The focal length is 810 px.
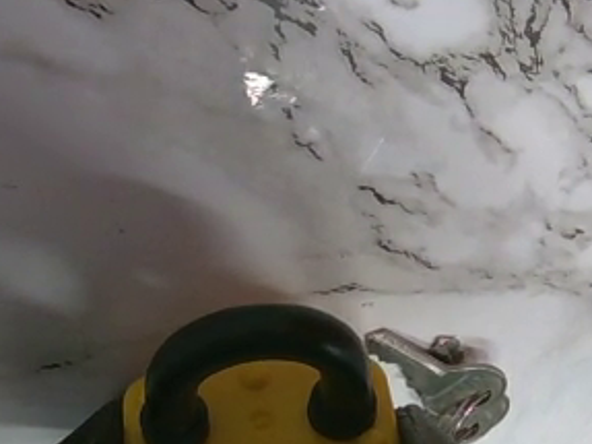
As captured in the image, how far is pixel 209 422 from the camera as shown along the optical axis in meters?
0.13

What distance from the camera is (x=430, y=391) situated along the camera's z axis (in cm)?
17.5

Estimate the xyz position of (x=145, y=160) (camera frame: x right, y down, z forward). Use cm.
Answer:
(-2.1, -0.9, 11.7)

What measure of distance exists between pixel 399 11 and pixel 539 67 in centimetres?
3.0

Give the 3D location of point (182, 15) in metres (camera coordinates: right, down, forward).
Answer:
(-0.014, -0.026, 0.106)

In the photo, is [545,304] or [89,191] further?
[545,304]

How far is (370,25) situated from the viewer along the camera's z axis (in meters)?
0.12

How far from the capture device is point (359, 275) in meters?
0.15

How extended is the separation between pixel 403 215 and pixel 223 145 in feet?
0.13

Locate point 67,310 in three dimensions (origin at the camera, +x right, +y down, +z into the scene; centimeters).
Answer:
(-3.6, 1.4, 12.8)

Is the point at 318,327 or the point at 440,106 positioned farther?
the point at 440,106

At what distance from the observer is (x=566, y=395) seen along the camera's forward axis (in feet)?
0.68

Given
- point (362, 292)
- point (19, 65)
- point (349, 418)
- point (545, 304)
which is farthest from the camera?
point (545, 304)

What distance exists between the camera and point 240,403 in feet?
0.43

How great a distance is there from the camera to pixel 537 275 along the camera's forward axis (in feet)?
0.55

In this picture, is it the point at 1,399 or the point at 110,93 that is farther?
the point at 1,399

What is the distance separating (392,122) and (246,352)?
1.78 inches

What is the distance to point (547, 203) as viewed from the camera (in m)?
0.15

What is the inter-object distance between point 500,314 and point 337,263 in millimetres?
48

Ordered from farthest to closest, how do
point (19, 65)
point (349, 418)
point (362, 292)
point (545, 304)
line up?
point (545, 304) → point (362, 292) → point (349, 418) → point (19, 65)

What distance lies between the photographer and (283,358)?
109 millimetres

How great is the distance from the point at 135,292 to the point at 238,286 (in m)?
0.02

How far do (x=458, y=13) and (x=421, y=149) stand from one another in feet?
0.08
